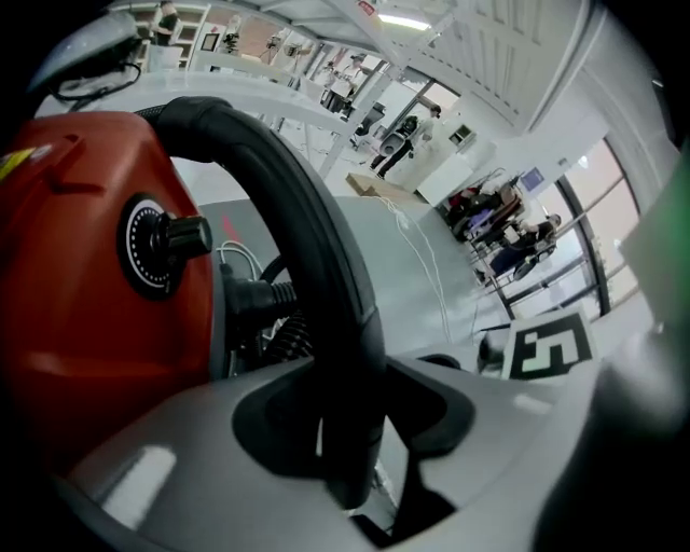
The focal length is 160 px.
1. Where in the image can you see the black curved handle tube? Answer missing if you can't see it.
(314, 248)
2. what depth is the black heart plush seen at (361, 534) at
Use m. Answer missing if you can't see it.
missing
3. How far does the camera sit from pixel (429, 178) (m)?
2.62 m
